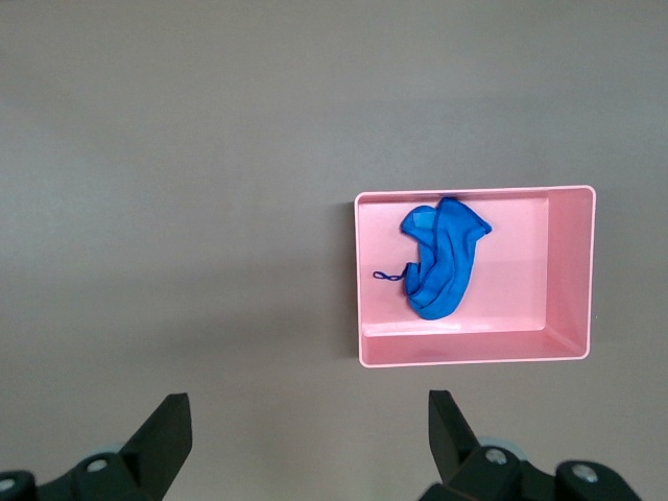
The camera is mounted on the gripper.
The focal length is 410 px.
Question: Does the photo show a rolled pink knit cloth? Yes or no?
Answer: no

Question: At which pixel can you see the bright blue cloth, and how far away, in millimeters?
Answer: 438,261, 616 millimeters

